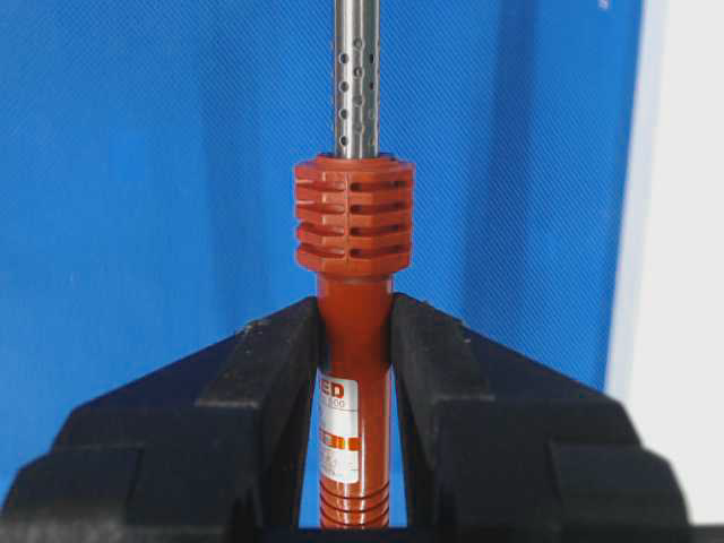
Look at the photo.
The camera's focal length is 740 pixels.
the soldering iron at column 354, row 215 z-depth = 0.15 m
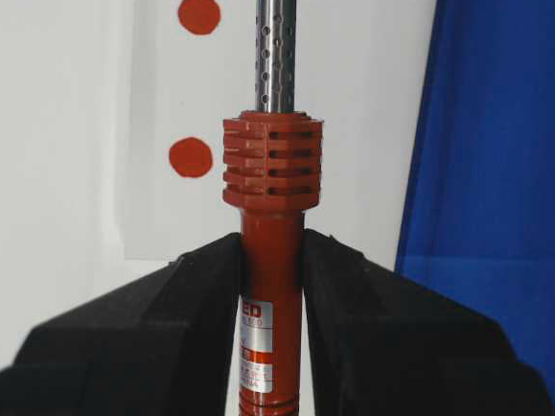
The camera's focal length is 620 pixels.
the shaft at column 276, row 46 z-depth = 0.15 m
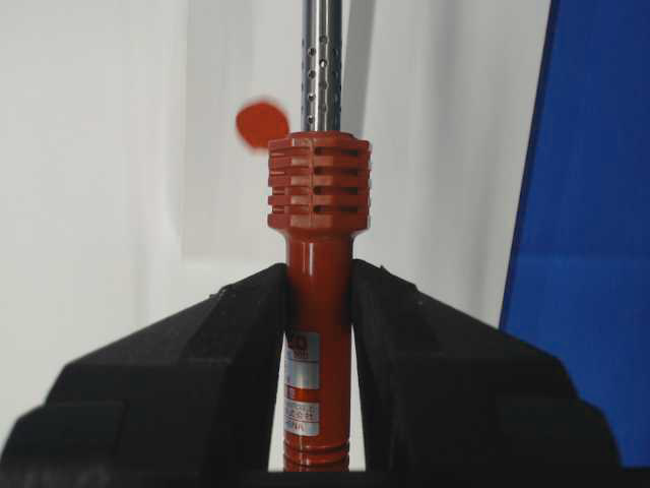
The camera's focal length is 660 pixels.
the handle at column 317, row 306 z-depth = 0.15 m
